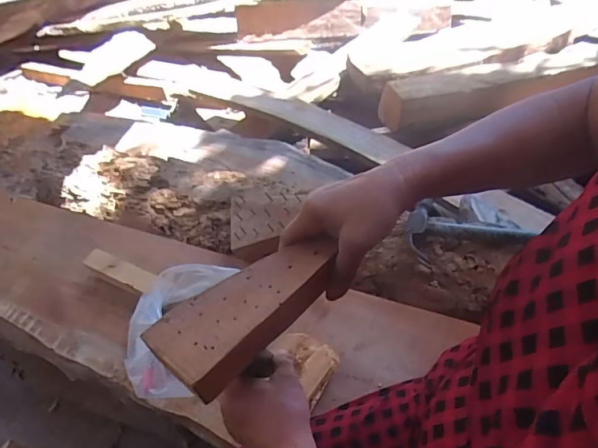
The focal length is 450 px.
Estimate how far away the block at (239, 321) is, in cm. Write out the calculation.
Edges: (149, 350), (336, 247)
Physical span ≈ 17.2 cm
Span in pixels = sqrt((336 - 149)^2 + (350 - 247)^2) = 213 px
Depth = focal length * physical span / span in pixels = 450 * 17.2 / 213 = 36.3 cm
